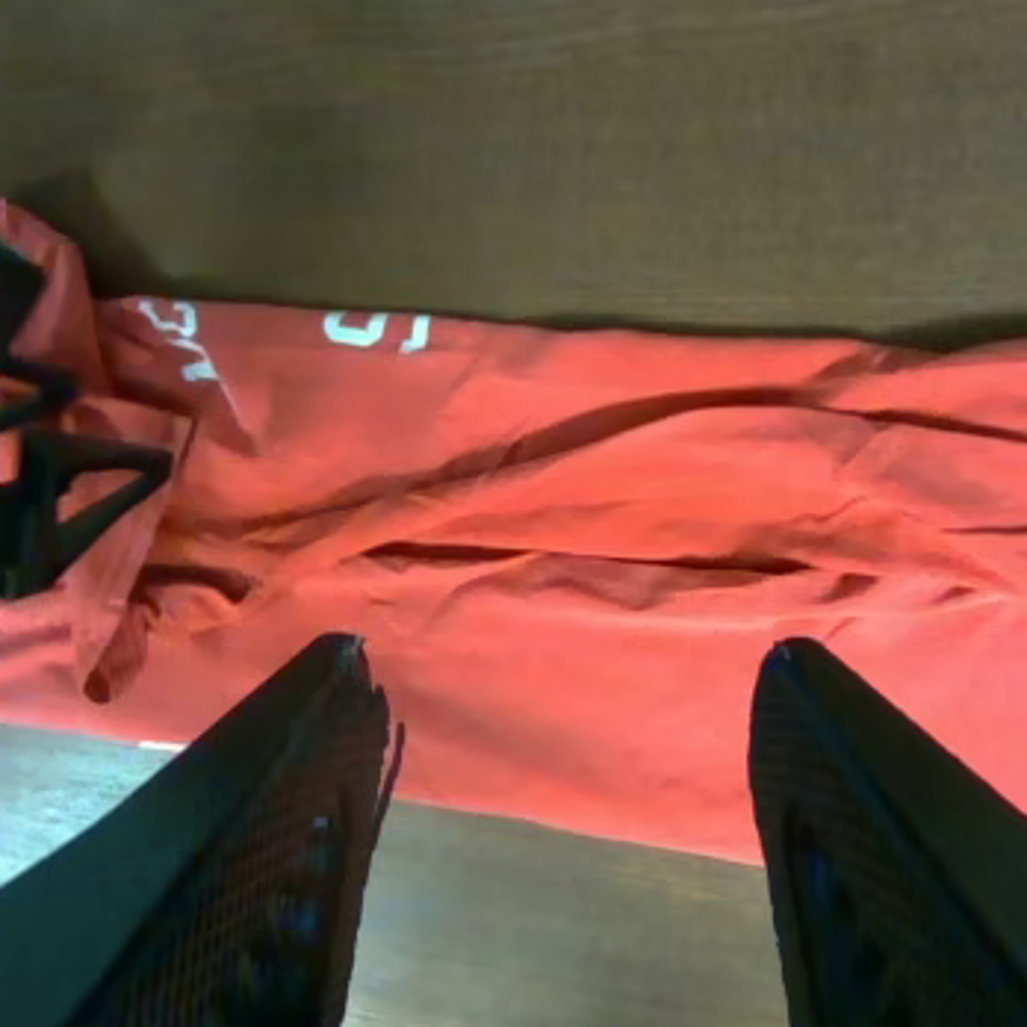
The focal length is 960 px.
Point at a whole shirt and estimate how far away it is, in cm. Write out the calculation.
Location: (810, 547)
Endpoints: (614, 837), (661, 335)
Size in the image = √((661 − 614)² + (837 − 335)²) = 504 px
True size ≈ 21.3 cm
Distance from the camera = focal length × true size ÷ size in the image = 960 × 21.3 ÷ 504 = 40.6 cm
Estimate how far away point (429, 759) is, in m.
0.436
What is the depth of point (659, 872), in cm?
40.8
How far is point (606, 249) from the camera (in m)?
0.412
